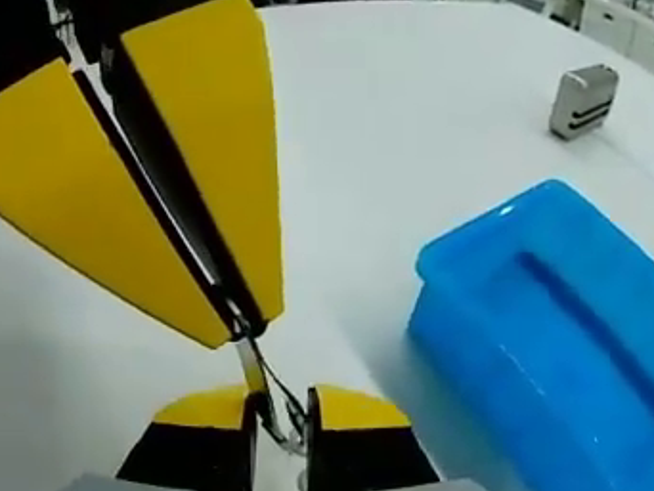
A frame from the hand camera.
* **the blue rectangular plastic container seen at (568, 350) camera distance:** 19 cm
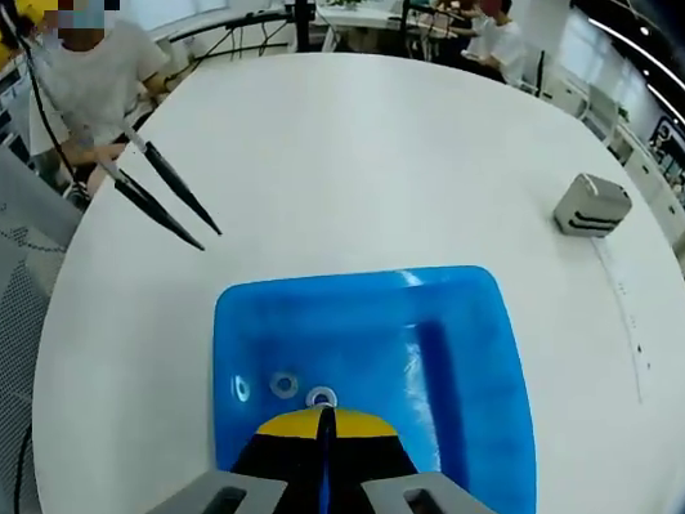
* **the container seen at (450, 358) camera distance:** 14 cm
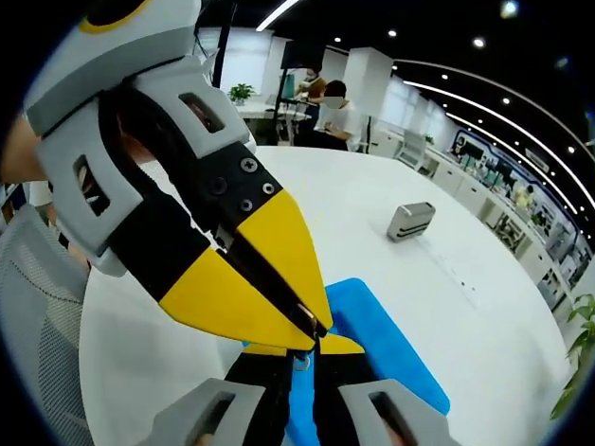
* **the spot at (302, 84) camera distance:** 195 cm
